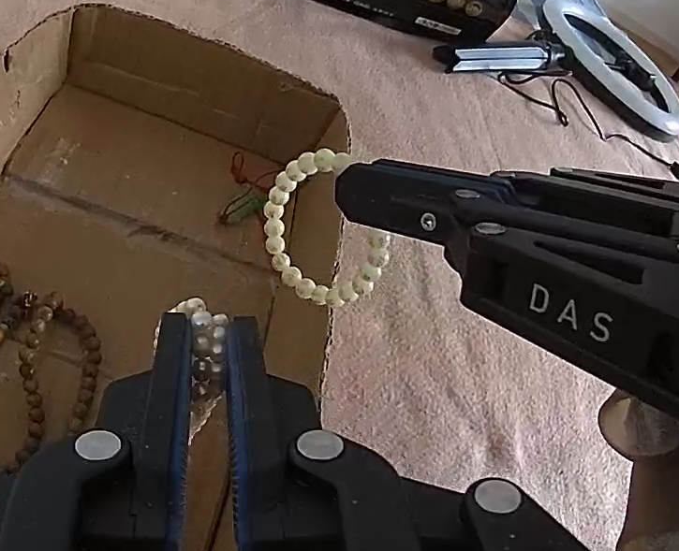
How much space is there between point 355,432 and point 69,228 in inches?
6.88

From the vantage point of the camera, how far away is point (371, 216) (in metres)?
0.178

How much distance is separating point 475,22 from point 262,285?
350 mm

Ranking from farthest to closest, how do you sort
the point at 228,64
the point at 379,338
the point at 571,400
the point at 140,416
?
1. the point at 571,400
2. the point at 379,338
3. the point at 228,64
4. the point at 140,416

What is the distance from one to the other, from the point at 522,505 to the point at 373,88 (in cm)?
39.6

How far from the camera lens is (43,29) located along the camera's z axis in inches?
9.69

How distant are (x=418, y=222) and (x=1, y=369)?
180 millimetres

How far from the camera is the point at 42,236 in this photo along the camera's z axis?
25.2 cm

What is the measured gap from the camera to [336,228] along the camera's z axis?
0.261 m

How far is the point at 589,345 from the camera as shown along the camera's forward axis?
10.3cm

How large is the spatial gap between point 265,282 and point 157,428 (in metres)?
0.211

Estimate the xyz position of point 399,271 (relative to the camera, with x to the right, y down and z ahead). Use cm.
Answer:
(3.6, -0.2, 34.8)

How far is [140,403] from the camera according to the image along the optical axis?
0.306 feet

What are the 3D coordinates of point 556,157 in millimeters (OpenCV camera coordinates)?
(203, -99, 499)

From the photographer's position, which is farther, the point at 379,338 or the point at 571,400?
the point at 571,400

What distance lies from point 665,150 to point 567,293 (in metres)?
0.669

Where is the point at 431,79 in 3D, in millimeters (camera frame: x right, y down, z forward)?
(83, -163, 474)

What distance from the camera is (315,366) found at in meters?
0.225

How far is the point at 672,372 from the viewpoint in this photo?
9.1cm

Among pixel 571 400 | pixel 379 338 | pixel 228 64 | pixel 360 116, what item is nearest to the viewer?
pixel 228 64

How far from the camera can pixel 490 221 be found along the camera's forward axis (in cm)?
14.0

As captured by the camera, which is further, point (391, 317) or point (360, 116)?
point (360, 116)

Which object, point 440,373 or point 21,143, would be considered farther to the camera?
point 440,373
